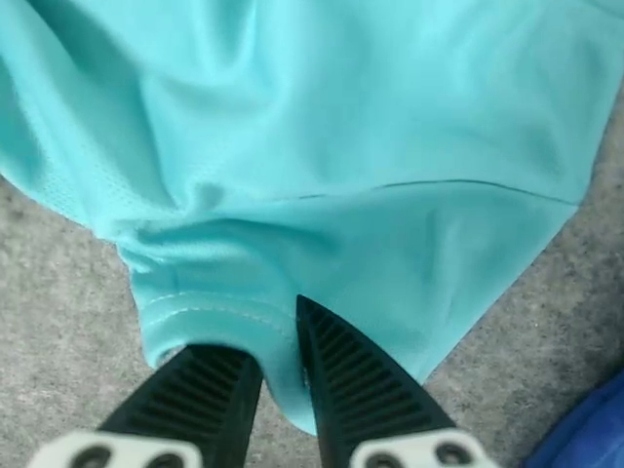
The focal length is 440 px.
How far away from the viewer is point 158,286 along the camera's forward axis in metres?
0.124

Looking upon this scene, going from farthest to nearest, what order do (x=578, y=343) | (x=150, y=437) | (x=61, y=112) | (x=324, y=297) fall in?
(x=578, y=343), (x=324, y=297), (x=61, y=112), (x=150, y=437)

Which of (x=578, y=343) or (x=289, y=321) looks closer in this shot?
(x=289, y=321)

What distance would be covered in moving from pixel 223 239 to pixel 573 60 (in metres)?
0.107

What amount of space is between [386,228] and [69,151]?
9.2 centimetres

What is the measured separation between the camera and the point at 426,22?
11.5 centimetres

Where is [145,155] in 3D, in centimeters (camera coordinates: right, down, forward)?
(-5.0, -2.2, 12.4)

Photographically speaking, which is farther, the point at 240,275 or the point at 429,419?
the point at 240,275

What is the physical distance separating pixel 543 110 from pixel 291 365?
0.098 meters

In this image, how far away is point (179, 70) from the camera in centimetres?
12.0

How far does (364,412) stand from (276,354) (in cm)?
3.3

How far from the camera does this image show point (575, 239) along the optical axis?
0.474 ft

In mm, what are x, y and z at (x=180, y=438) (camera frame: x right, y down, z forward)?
(-25, 37, 79)

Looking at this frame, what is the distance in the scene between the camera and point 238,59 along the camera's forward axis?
0.389 ft

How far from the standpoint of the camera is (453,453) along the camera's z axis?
7.5 cm

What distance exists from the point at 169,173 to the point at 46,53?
0.042 meters

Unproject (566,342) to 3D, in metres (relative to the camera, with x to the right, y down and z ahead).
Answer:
(0.089, 0.039, 0.161)

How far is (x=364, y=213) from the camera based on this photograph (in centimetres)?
13.4

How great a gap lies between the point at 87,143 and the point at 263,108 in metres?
0.048

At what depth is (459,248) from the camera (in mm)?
136

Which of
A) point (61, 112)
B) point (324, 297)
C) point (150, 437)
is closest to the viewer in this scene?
point (150, 437)

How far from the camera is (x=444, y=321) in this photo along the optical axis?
0.473ft
